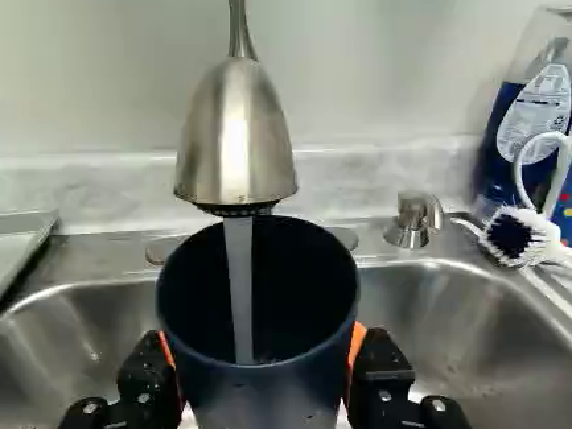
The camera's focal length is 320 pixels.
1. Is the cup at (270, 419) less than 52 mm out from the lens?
Nope
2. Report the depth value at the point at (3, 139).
Around 389 mm
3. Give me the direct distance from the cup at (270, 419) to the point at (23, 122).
Around 469 mm
